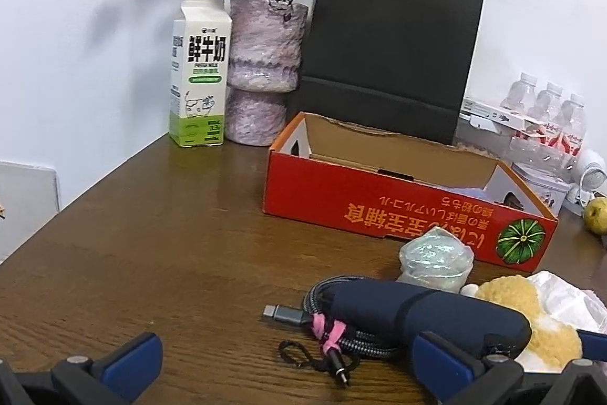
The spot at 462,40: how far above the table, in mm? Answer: 236
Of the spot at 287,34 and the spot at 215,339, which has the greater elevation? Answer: spot at 287,34
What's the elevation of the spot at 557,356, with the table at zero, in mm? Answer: 53
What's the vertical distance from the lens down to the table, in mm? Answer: 193
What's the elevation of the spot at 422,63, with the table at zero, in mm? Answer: 183
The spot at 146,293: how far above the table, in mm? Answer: 0
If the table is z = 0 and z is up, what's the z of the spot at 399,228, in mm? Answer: 19
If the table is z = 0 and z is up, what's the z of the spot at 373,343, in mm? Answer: 19
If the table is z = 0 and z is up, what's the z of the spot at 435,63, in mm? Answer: 189
